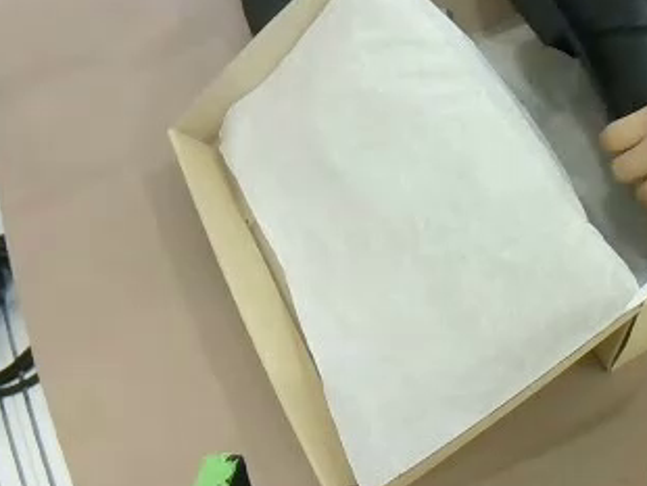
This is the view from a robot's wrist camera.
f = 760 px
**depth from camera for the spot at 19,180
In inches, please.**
The depth is 28.2in.

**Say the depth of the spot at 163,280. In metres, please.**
Approximately 0.606m.

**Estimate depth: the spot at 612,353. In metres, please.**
Looks like 0.445m.

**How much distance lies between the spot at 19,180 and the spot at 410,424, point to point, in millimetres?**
474mm

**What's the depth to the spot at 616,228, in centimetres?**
About 51.0cm.

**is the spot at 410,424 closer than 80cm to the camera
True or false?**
true

